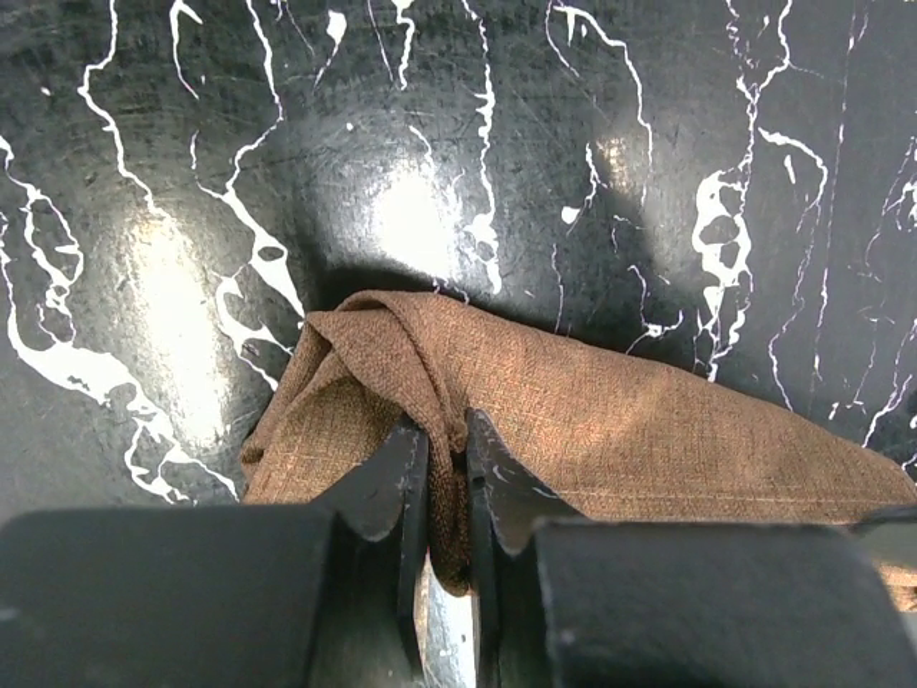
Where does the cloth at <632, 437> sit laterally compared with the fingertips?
right 5.8 cm
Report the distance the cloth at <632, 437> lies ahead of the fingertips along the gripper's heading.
1.4 cm
